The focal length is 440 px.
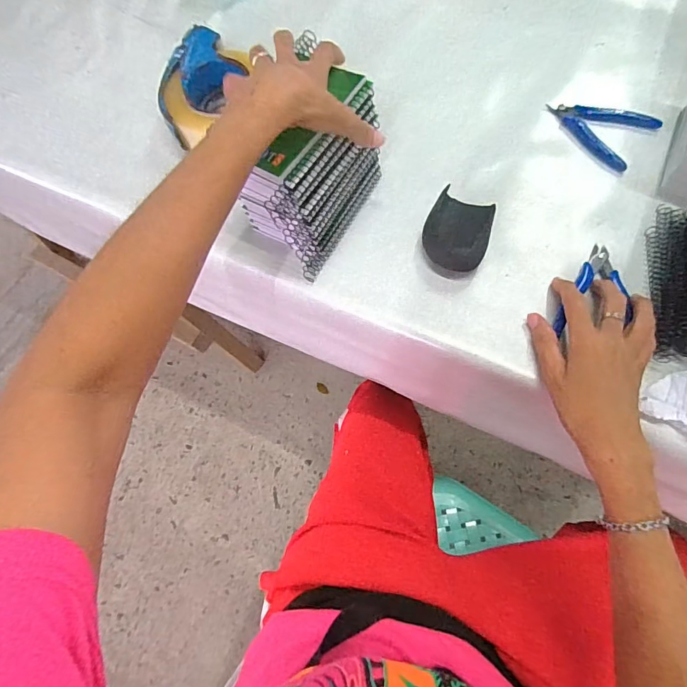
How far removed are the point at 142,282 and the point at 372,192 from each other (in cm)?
30.0

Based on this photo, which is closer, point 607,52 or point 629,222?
point 629,222

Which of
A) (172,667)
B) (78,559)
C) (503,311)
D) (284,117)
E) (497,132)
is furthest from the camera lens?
(172,667)

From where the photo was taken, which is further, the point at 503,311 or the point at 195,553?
the point at 195,553

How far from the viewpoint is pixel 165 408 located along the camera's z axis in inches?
48.93

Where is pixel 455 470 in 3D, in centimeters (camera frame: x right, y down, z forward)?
(29.3, 32.6, 112.6)

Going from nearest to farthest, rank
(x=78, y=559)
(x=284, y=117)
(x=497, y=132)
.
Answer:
1. (x=78, y=559)
2. (x=284, y=117)
3. (x=497, y=132)

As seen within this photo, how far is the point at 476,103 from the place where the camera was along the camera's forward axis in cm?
51.3

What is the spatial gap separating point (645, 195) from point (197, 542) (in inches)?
44.82

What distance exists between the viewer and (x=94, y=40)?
61.1 cm

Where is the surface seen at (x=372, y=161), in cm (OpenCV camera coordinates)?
(3.3, -19.3, 45.8)

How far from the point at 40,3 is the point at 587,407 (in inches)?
34.42

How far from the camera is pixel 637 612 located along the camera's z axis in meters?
0.301

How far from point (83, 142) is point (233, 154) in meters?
0.378

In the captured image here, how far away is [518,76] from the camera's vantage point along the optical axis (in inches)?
20.35

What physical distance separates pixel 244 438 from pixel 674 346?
103.0 cm

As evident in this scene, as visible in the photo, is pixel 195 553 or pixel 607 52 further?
pixel 195 553

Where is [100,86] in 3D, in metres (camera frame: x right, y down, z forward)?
(-0.307, -0.330, 0.575)

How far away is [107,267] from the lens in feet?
0.839

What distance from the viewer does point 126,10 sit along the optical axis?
0.628m

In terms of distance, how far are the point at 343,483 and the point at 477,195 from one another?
38.8cm

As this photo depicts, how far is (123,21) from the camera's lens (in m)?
0.621

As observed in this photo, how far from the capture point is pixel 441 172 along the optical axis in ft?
1.587
